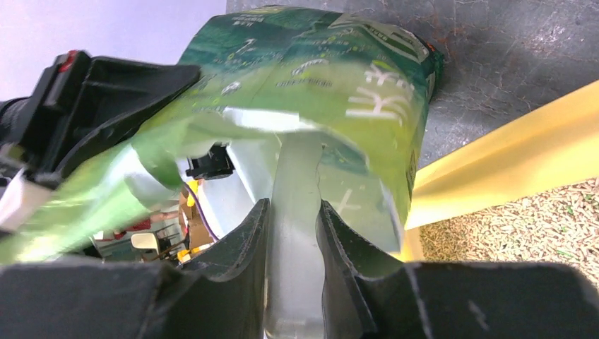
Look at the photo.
Euclidean the surface at (477, 56)–the surface at (250, 284) ... 0.28 m
the surface at (281, 174) depth from viewpoint ... 0.15 m
the surface at (56, 20) distance to camera ... 0.57 m
the surface at (250, 284) range from camera ... 0.08 m
estimated depth of the surface at (477, 56) ... 0.26 m
measured depth of the surface at (215, 98) ... 0.19 m
